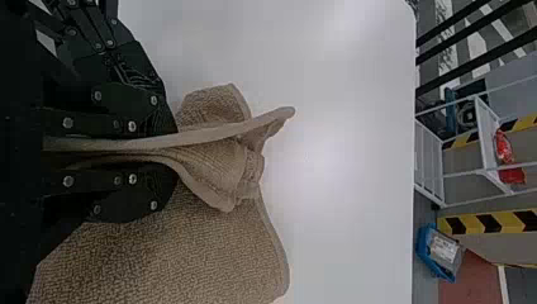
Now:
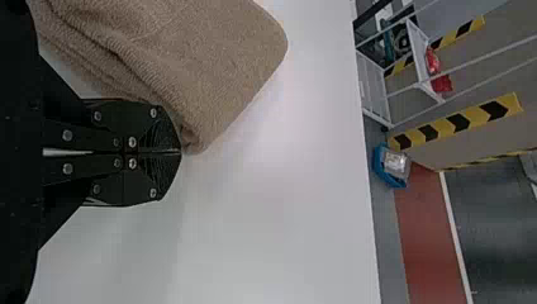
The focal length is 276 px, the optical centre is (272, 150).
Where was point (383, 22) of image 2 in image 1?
[447, 91]
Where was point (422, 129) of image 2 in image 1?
[481, 218]
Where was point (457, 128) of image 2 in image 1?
[527, 228]
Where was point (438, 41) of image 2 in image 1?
[512, 122]
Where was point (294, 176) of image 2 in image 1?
out of view
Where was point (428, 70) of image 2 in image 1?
[496, 156]
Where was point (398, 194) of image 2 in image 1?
[443, 286]
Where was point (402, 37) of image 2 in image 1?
[467, 110]
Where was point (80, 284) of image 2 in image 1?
out of view
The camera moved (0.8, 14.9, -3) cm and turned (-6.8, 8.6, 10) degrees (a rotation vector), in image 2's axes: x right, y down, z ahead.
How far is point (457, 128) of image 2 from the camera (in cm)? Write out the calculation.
Same point in image 1: (527, 228)
Lens distortion: small
With the camera's turn undone = (527, 228) rotated by (6.8, -8.6, -10) degrees = (462, 151)
Disparity in y = 151 - 128 = 23 px
Pixels from centre = 151 - 150 = 1 px
Depth = (focal length · move down - pixels from centre · move ahead) / disparity = (276 · 14.9 - 1 · (-3)) / 23 = (4112.4 - (-3)) / 23 = 4115.4 / 23 = 178.9 cm
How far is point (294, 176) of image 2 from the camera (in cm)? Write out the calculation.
Same point in image 1: out of view, so can't triangulate
Estimated depth ≈ 30.2 cm
